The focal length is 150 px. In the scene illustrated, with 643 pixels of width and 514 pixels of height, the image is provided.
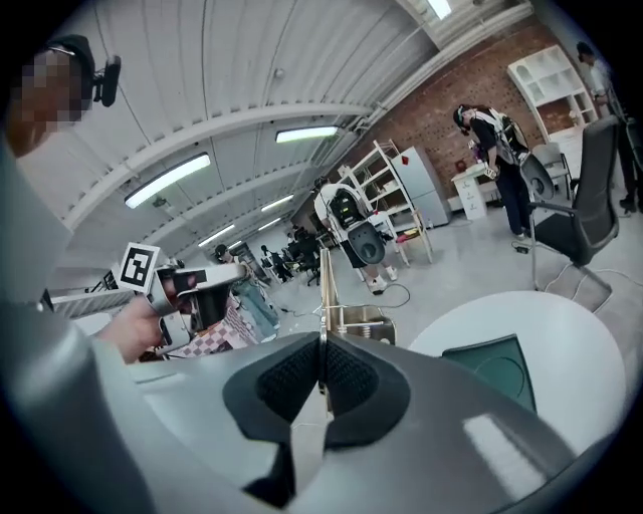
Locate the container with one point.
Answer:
(493, 366)

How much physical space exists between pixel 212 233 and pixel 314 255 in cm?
350.3

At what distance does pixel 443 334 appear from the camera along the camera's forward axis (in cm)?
28.8

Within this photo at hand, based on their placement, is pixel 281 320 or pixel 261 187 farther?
pixel 261 187

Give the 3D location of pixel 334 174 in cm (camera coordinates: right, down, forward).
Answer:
(39.0, -260.1, 437.4)

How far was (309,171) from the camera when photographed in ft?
13.161

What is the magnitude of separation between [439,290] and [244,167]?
3604mm

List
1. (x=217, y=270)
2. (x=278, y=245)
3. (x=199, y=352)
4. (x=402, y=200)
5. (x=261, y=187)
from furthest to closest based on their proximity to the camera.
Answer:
(x=278, y=245), (x=261, y=187), (x=402, y=200), (x=199, y=352), (x=217, y=270)

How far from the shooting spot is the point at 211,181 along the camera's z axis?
88.61 inches

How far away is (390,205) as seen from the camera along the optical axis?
348.5 centimetres

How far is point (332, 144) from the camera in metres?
3.014

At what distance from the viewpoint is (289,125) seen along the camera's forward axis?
2081 mm

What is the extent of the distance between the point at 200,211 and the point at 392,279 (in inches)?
147.29

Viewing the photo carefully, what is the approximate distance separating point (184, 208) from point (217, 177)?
988 mm

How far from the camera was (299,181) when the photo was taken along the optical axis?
435.1cm

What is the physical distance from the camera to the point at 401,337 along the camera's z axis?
40.29 inches

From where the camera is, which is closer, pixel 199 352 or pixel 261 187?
pixel 199 352

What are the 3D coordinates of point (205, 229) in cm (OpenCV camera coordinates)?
(-338.2, -80.1, 372.0)
